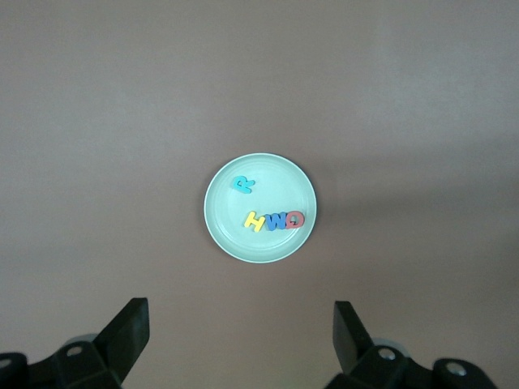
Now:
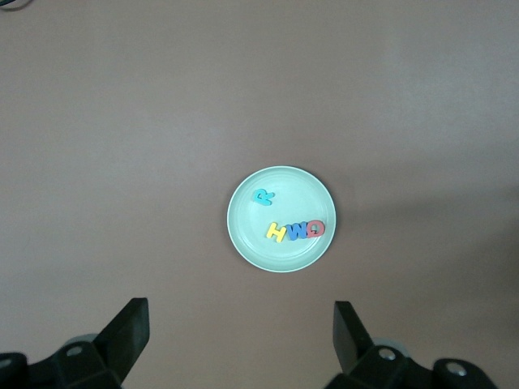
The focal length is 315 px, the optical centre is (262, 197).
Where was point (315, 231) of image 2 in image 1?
[294, 222]
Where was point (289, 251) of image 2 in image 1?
[267, 241]
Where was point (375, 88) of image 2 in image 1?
[363, 80]
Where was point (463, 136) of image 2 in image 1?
[444, 135]
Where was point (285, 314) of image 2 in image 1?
[259, 305]
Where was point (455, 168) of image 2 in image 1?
[434, 167]
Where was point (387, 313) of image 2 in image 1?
[359, 306]
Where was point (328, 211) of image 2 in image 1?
[309, 203]
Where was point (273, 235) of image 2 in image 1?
[251, 224]
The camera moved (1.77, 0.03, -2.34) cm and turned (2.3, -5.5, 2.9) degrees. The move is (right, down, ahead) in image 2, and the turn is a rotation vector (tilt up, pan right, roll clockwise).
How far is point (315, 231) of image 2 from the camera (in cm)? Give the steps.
Same point in image 1: (294, 222)
Lens distortion: small
Without the rotation = (294, 222) rotated by (-2.3, 5.5, -2.9) degrees = (327, 233)
Disparity in x = 327 - 315 = 12 px
Pixels from centre = 327 - 262 = 65 px
Depth = (focal length · move right - pixels from centre · move ahead) / disparity = (315 · 1.77 - 65 · (-2.34)) / 12 = (557.55 - (-152.1)) / 12 = 709.65 / 12 = 59.1 cm
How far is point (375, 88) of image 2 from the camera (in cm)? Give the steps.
Same point in image 1: (363, 80)
Lens distortion: small
Without the rotation = (363, 80) rotated by (-2.3, 5.5, -2.9) degrees = (390, 85)
Disparity in x = 390 - 375 = 15 px
Pixels from centre = 390 - 262 = 128 px
Depth = (focal length · move right - pixels from centre · move ahead) / disparity = (315 · 1.77 - 128 · (-2.34)) / 15 = (557.55 - (-299.52)) / 15 = 857.07 / 15 = 57.1 cm
